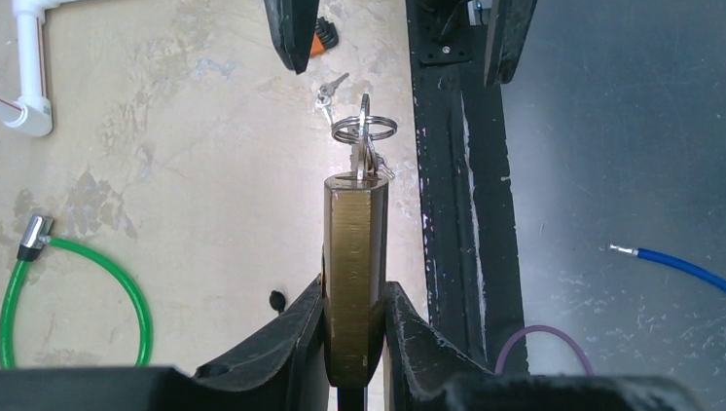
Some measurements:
3D dist the spot at pixel (492, 208) to the spot at pixel (264, 245): 28.6cm
3D dist the spot at pixel (722, 315) to the spot at pixel (315, 253): 48.4cm
3D dist the spot at pixel (408, 332) to the spot at pixel (528, 184): 46.0cm
